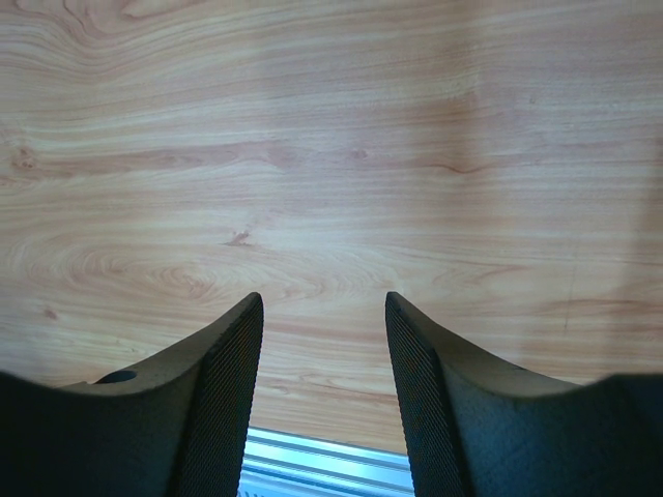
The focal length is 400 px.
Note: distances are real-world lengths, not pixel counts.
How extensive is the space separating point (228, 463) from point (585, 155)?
0.693 feet

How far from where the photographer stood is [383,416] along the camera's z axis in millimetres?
329

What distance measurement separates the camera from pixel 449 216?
237 millimetres

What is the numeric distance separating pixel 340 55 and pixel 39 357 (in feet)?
1.565

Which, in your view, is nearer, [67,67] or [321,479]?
[67,67]

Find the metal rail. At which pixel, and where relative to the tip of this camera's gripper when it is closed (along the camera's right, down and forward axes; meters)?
(322, 471), offset (-0.003, 0.198, 0.237)

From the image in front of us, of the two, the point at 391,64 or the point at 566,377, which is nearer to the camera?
the point at 391,64

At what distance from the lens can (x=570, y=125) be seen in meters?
0.197

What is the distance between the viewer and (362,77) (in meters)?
0.217

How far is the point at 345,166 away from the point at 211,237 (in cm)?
11.9

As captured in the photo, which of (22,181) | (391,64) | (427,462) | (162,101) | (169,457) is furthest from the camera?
(22,181)

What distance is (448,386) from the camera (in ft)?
0.242

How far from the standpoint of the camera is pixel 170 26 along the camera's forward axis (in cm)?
23.6

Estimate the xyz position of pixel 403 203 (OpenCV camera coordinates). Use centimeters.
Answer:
(4.6, -2.6, 24.2)

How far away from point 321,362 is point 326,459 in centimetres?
12.0

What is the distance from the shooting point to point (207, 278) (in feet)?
1.045

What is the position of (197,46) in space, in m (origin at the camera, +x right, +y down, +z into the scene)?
(-0.077, -0.119, 0.236)

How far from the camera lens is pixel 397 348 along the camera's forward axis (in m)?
0.129
